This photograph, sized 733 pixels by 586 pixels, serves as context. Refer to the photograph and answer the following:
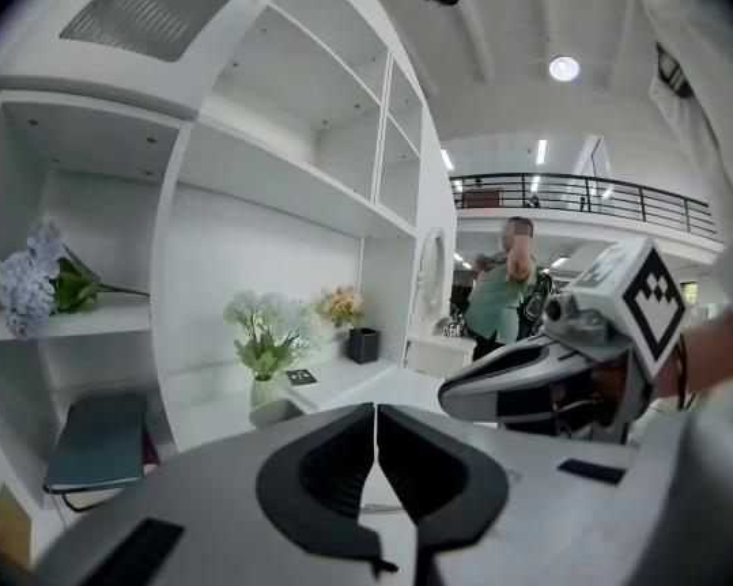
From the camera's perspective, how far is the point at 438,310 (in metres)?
1.78

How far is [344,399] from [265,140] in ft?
2.45

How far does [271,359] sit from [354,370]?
16.57 inches

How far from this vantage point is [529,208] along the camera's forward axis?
319.7 centimetres

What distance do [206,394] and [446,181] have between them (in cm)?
233.5

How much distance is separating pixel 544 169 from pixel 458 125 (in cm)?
226.5

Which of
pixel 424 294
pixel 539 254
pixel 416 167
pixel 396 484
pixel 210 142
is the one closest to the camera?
pixel 396 484

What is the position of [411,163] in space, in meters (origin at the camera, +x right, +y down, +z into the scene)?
(0.171, -0.508, 0.724)

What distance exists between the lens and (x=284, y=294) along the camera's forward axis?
60.1 centimetres

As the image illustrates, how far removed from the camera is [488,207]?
373.0 cm

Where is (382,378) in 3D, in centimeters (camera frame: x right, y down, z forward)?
(5.5, 29.6, 67.2)

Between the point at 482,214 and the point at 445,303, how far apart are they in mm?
2736

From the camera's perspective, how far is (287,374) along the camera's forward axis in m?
0.57

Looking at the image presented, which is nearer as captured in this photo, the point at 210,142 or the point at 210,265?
the point at 210,142

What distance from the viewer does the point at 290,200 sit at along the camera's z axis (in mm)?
476

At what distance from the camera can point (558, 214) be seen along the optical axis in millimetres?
2921

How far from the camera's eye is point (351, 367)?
2.288 ft

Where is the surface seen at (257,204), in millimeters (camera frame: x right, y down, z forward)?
(-290, -238, 496)

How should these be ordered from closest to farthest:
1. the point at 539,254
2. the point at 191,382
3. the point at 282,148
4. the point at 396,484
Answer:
the point at 396,484 < the point at 191,382 < the point at 282,148 < the point at 539,254

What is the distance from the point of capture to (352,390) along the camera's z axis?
551 mm

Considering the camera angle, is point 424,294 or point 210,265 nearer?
point 210,265

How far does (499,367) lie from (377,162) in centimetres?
53.8
